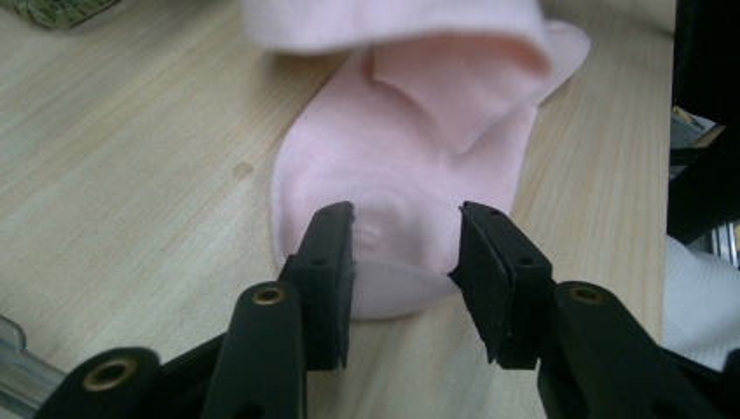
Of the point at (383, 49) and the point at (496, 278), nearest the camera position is the point at (496, 278).
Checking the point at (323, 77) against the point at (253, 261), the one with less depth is the point at (253, 261).
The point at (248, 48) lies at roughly 14.4 cm from the camera.
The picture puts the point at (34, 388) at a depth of 8.2 cm.
